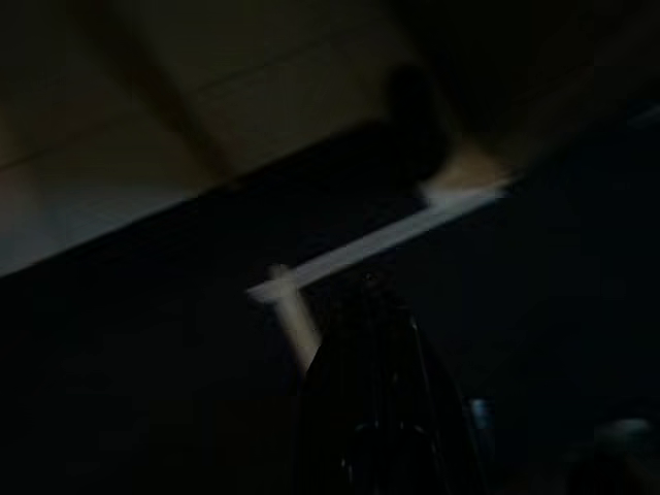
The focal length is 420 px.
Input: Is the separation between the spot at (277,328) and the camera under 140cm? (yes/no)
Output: Yes
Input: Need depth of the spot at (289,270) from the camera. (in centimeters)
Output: About 64.0cm
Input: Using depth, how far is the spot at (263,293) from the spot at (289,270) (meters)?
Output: About 0.052m
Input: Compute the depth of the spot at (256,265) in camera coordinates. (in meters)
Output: About 0.640m
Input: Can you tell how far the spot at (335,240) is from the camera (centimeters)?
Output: About 65.2cm
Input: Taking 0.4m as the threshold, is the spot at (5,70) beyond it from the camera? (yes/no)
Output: Yes
